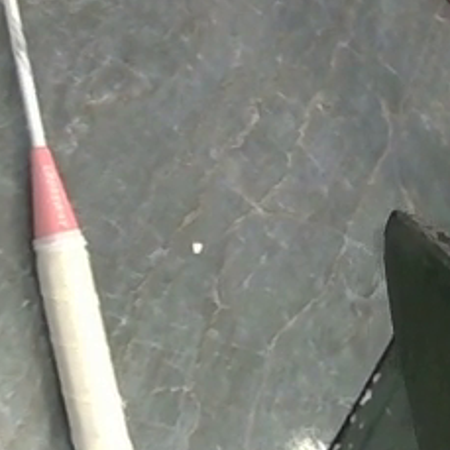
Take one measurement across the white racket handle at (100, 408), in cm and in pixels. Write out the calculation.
Physical size ≈ 2.5 cm
Opposite edges: (69, 417), (120, 404)
Apparent size = √((120 - 69)² + (417 - 404)²) = 53 px
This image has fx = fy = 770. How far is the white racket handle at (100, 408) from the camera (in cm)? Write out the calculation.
Depth = focal length · physical size / apparent size = 770 · 2.5 / 53 = 36.3 cm
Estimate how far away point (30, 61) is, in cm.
41.3
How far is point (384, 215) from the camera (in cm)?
55.8
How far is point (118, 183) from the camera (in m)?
0.426
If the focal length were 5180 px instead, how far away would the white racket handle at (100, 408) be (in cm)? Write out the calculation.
Depth = focal length · physical size / apparent size = 5180 · 2.5 / 53 = 244.3 cm
